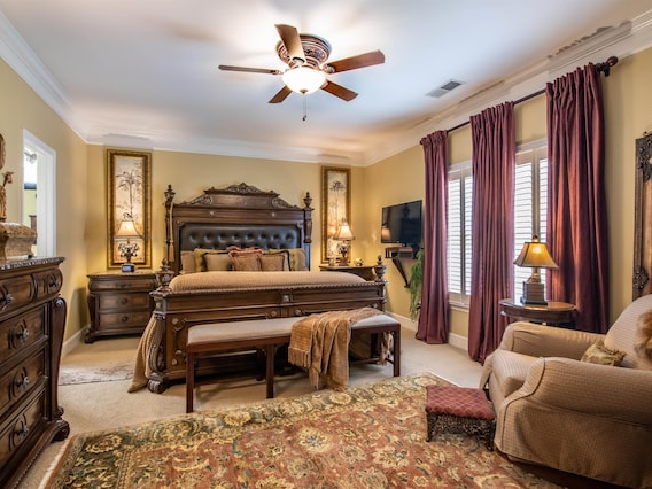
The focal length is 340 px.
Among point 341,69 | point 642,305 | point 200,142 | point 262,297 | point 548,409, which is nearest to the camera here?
point 548,409

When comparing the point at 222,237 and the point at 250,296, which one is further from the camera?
the point at 222,237

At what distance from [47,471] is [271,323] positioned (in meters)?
1.68

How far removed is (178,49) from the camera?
9.73ft

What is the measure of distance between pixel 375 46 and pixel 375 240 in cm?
370

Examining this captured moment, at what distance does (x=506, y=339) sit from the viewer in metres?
2.63

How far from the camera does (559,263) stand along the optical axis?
3.01m

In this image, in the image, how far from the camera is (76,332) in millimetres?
4427

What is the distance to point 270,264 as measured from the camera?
506 centimetres

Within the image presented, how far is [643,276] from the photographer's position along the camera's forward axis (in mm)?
2545

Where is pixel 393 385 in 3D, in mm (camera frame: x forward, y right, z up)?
(3077, 596, -1256)

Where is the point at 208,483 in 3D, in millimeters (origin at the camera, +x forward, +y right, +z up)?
(1800, -622, -1262)

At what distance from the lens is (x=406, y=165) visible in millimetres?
5343

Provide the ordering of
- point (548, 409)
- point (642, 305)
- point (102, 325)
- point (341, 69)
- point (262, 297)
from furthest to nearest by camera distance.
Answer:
point (102, 325), point (262, 297), point (341, 69), point (642, 305), point (548, 409)

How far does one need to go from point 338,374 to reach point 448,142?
325 centimetres

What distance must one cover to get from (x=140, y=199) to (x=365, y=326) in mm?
4075

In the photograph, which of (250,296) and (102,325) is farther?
(102,325)

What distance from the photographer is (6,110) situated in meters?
2.72

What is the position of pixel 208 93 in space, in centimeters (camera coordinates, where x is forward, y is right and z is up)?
(385, -133, 170)

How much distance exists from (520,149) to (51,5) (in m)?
4.15

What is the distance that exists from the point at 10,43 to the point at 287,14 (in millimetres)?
2247

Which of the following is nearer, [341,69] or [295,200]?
[341,69]

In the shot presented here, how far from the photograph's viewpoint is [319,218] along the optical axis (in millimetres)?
6311
